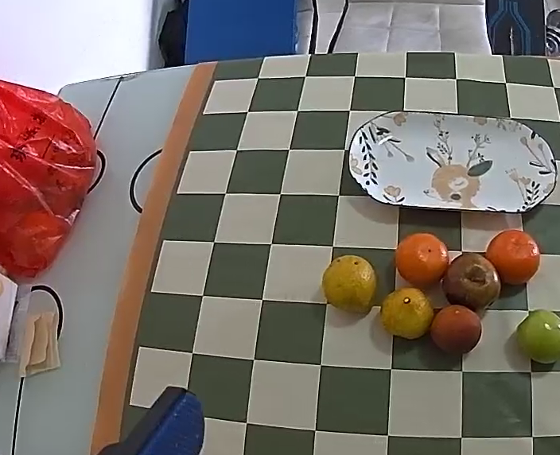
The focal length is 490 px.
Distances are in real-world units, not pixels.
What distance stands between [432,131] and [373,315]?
0.896 ft

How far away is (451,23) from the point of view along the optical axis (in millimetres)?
1196

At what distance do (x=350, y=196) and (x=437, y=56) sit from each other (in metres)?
0.306

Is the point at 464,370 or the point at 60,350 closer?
the point at 464,370

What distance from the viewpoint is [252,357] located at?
0.556 meters

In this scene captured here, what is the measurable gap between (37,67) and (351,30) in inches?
32.00

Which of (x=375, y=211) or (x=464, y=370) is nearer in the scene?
(x=464, y=370)

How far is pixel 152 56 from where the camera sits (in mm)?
1277

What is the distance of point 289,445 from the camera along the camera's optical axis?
0.497 metres

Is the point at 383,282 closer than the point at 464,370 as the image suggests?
No

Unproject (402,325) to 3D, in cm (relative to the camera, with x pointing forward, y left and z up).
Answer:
(49.1, -12.7, -10.3)

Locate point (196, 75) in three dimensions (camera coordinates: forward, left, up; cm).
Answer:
(82.0, 15.4, 26.1)

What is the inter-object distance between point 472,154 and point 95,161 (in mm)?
575

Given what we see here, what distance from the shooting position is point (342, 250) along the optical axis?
23.54 inches

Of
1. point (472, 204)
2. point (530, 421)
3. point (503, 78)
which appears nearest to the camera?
point (530, 421)

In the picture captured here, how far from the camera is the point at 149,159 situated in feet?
2.454

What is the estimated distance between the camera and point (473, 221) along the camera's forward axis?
0.575 metres

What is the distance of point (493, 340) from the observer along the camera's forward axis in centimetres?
49.9

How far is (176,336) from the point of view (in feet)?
1.938

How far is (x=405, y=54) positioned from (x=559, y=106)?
26.3 centimetres

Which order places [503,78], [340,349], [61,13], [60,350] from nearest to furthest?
1. [340,349]
2. [60,350]
3. [503,78]
4. [61,13]

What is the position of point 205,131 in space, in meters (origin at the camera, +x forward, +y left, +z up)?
(0.747, 0.119, 0.147)

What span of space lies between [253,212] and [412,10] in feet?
3.045
